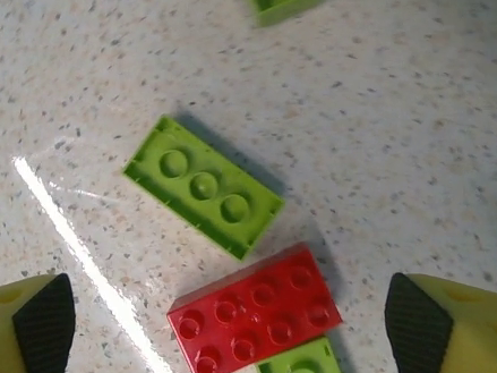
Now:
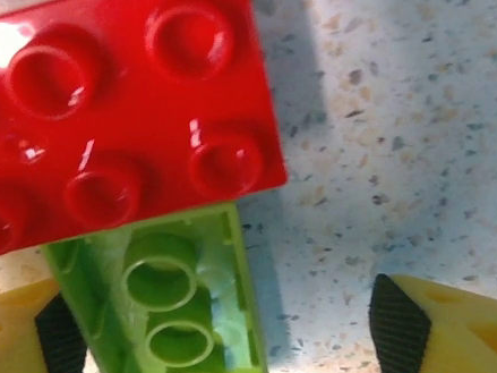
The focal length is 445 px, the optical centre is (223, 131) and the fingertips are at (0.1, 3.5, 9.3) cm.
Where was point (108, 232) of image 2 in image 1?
[284, 353]
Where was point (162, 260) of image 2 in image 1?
[303, 371]
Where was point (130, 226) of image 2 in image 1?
[291, 348]
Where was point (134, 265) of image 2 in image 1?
out of view
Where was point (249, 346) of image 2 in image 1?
out of view
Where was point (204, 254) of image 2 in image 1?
[320, 367]
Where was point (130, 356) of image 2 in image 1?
out of view
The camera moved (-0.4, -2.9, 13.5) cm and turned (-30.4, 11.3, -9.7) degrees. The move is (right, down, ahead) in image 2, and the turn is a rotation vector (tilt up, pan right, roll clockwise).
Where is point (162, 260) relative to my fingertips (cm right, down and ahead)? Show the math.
Match in image 1: (303, 371)
Lens distortion: small
Corrected for the turn = (303, 371) rotated by (30.4, -11.3, 9.7) degrees = (191, 116)
Disparity in y = 116 - 260 = -144 px
Pixels from centre = 116 - 131 = -15 px
Depth = (focal length * move down - pixels from centre * move ahead) / disparity = (445 * (-2.9) - (-15) * 13.5) / (-144) = (-1290.5 - (-202.5)) / (-144) = -1088 / (-144) = 7.6 cm
Right of the camera = (x - centre x) * depth / focal length = (162 - 223) * 7.6 / 445 = -1.0 cm
Down from the camera = (y - centre y) * depth / focal length = (260 - 131) * 7.6 / 445 = 2.2 cm
From the fingertips = (right, down, depth) - fingertips = (-1.0, 2.2, 7.6) - (0.1, 3.5, 9.3) = (-1.1, -1.3, -1.7) cm
Between the fingers? no
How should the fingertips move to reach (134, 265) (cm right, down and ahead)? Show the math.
Match in image 1: out of view, so can't triangulate
Depth ~ 7.5 cm
Right of the camera = (x - centre x) * depth / focal length = (134 - 223) * 7.5 / 445 = -1.5 cm
Down from the camera = (y - centre y) * depth / focal length = (265 - 131) * 7.5 / 445 = 2.3 cm
From the fingertips = (right, down, depth) - fingertips = (-1.5, 2.3, 7.5) - (0.1, 3.5, 9.3) = (-1.6, -1.2, -1.8) cm
Between the fingers? no
